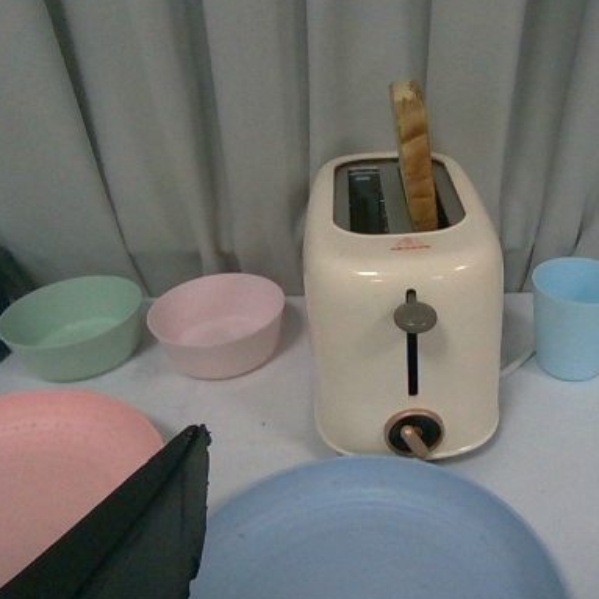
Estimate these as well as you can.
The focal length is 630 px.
The move that takes the tool tip to the light blue plate seen at (363,555), in its own frame, is 23 millimeters to the left, 260 millimeters down and 170 millimeters forward.
Measured along the approach axis, the fingertips are short of the cream two-slot toaster seen at (405,304) by 231 millimeters.
